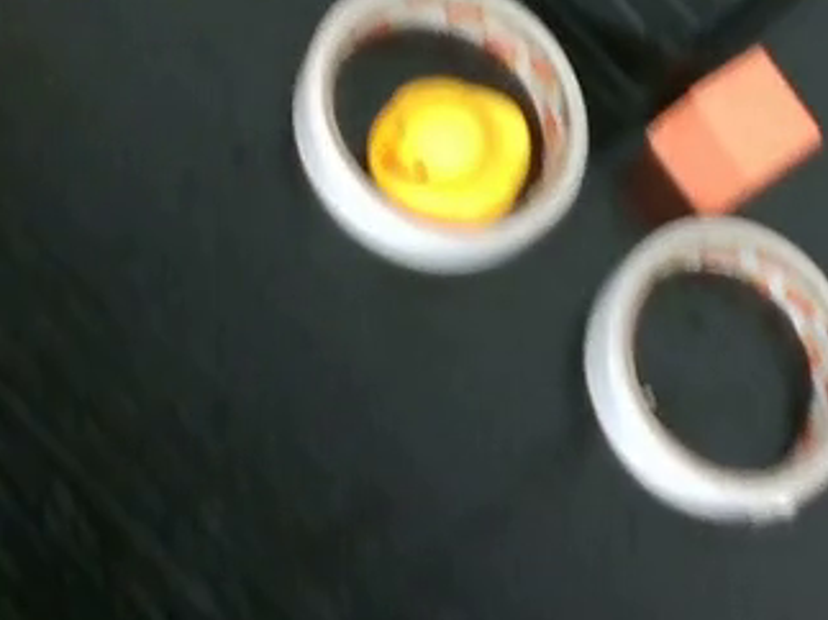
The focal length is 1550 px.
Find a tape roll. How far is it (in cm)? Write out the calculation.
Location: (414, 1)
Opposite edges: (329, 12), (546, 230)
Apparent size = √((546 - 329)² + (230 - 12)²) = 308 px
Real size ≈ 9.6 cm
Depth = focal length · real size / apparent size = 1550 · 9.6 / 308 = 48.3 cm
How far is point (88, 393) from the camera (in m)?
0.433
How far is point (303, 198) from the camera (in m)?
0.479
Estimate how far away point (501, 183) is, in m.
0.485
